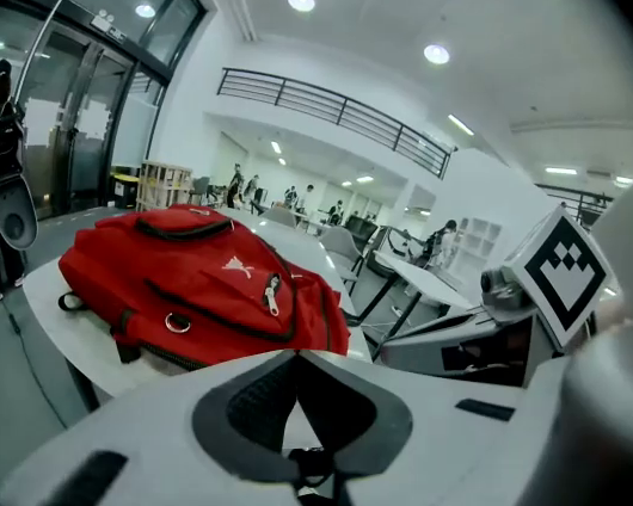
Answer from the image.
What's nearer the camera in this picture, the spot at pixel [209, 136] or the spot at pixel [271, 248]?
The spot at pixel [271, 248]

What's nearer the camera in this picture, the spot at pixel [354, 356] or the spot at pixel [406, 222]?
The spot at pixel [354, 356]

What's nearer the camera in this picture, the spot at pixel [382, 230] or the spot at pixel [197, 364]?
The spot at pixel [197, 364]

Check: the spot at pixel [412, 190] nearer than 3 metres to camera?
No

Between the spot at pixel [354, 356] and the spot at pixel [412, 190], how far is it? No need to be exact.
4.9 metres

